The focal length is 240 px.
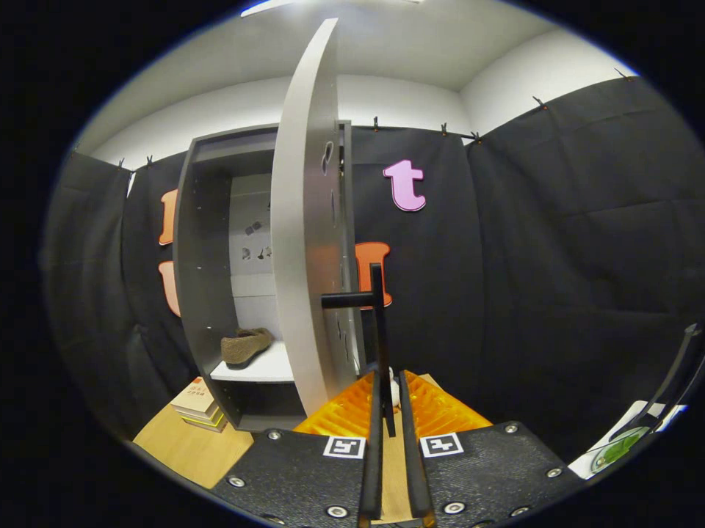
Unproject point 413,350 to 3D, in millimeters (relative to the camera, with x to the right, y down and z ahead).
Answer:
(224, 381, 840)

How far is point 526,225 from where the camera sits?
0.668 metres

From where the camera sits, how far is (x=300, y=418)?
499 mm

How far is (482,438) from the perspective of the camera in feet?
0.174

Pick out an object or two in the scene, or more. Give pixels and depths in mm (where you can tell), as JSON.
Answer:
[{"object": "shoe cabinet", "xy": [202, 242], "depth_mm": 491}, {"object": "thin dark bar handle", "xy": [380, 330]}, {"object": "white shelf", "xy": [261, 368], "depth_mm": 470}, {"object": "door", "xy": [305, 242]}, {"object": "wooden table", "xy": [191, 447]}, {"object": "dark stand", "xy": [694, 352]}]

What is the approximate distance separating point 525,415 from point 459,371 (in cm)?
39.8

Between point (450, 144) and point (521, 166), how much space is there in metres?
0.342

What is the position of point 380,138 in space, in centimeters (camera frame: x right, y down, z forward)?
(9.2, -57.6, 83.8)

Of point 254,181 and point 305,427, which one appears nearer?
point 305,427

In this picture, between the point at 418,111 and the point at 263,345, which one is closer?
the point at 263,345

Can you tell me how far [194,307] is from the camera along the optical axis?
1.411 ft

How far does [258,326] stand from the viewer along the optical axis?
0.669 m

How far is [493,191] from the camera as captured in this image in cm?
80.9

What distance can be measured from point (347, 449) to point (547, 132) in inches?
37.46

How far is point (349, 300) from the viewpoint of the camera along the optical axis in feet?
0.459

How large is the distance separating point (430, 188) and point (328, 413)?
3.021ft

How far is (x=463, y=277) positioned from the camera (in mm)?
856

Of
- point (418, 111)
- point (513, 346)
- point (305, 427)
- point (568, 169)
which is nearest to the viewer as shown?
point (305, 427)
